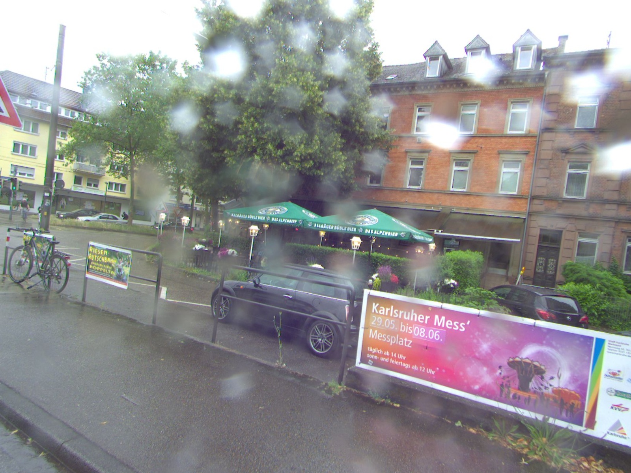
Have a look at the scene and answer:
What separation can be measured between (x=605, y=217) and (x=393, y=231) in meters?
14.4

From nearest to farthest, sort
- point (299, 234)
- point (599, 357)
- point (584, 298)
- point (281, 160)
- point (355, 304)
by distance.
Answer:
point (599, 357)
point (355, 304)
point (584, 298)
point (281, 160)
point (299, 234)

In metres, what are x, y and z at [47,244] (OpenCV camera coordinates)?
(-5.18, 0.15, 7.53)

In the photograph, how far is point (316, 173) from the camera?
63.9ft

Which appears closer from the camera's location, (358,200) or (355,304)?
(355,304)

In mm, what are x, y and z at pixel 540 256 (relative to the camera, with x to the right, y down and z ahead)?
(12705, 1110, 21895)

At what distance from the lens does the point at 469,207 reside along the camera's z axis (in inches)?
937

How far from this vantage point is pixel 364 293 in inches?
288

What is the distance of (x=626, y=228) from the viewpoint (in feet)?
65.8

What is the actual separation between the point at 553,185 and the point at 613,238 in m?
3.90

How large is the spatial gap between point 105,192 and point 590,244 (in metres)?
55.8

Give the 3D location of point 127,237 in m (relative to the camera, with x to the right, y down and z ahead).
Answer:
(-14.64, 0.08, 30.41)

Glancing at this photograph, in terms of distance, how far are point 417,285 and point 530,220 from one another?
1076 centimetres

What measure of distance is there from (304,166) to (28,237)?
1252cm

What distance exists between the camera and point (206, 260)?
55.7 ft

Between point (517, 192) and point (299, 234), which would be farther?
point (299, 234)

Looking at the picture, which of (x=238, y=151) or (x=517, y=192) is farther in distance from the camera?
(x=517, y=192)

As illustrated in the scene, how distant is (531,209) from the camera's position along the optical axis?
22.1m

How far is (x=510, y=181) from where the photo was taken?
75.5ft

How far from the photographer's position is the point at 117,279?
6316 mm

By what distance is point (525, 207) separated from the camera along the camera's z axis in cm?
2235

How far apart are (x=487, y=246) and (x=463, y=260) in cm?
726

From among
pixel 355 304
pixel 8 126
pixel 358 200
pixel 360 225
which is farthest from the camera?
pixel 358 200
